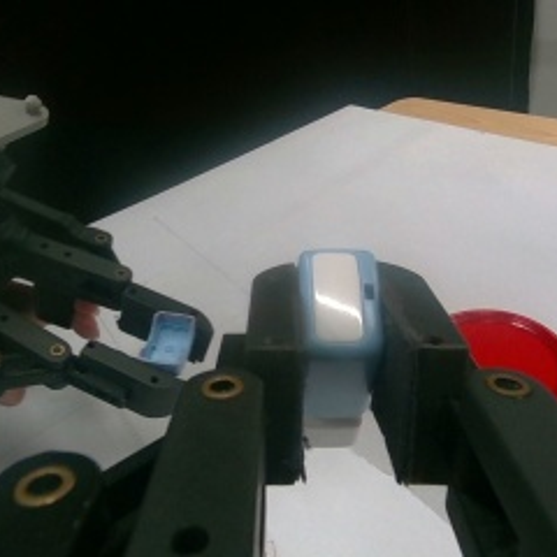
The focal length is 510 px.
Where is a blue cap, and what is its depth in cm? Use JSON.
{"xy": [170, 337], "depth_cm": 19.3}
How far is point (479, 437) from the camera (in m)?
0.065
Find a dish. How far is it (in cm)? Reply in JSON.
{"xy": [514, 349], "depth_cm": 24.7}
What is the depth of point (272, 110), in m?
0.889
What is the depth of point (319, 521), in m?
0.213
